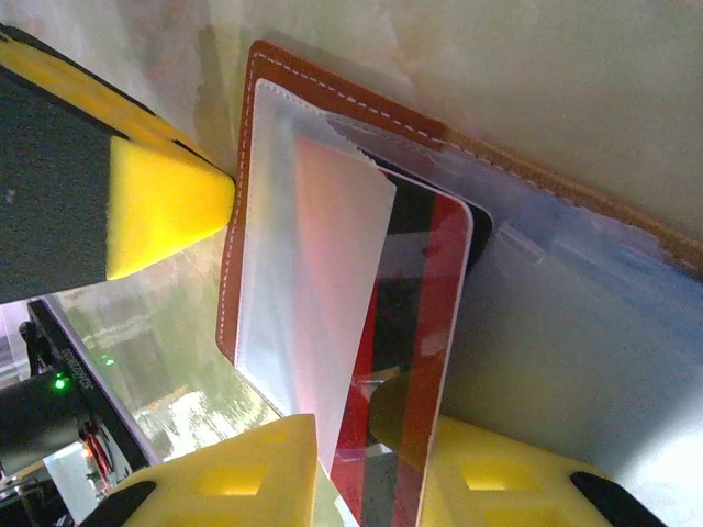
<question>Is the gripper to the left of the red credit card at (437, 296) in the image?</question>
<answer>Yes</answer>
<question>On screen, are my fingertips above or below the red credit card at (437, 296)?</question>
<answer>Below</answer>
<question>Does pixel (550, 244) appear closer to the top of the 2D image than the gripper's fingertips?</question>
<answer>Yes</answer>
